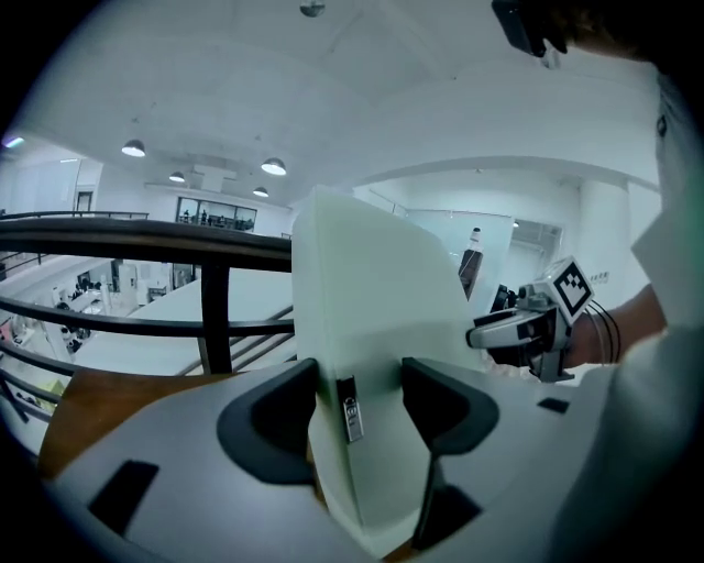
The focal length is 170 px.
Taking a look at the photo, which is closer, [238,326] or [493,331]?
[493,331]

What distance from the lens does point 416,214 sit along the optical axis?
12.658ft

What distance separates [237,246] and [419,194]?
4.509 meters

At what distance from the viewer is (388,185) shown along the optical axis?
3.536 meters

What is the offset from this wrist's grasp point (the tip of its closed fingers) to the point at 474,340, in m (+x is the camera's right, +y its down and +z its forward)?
(0.139, 0.019, 0.057)

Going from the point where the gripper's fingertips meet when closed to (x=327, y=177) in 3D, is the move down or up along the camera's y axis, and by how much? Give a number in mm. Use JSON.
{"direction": "up", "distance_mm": 2345}

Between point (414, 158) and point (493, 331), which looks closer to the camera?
point (493, 331)

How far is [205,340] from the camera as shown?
0.986ft

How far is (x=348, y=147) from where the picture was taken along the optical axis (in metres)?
2.792

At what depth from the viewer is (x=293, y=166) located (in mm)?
4316

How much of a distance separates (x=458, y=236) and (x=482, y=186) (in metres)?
1.170

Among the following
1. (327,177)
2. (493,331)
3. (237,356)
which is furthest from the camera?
(327,177)

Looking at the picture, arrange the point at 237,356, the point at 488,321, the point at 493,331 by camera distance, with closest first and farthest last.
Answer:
the point at 493,331 < the point at 488,321 < the point at 237,356

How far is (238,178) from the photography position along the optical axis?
4.561 m

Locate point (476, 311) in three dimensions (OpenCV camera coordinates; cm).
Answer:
(232.1, 58.7, 265.0)

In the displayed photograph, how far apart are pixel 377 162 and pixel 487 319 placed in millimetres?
2679

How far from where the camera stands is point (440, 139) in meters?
1.394

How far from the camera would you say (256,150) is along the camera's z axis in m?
3.554

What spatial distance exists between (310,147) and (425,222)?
10.827 feet

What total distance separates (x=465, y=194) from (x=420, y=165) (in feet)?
6.674

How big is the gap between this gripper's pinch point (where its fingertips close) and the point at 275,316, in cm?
196.2

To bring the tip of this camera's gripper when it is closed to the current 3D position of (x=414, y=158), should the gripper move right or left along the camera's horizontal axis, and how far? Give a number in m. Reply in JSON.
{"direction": "right", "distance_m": 0.743}

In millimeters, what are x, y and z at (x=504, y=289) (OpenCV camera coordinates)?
(4200, 261, 3644)

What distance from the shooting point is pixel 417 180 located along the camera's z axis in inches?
146.86

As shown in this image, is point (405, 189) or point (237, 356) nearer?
point (237, 356)

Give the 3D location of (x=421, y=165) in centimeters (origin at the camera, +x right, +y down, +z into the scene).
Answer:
(81.6, -134.9, 163.8)

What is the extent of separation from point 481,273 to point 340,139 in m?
4.000
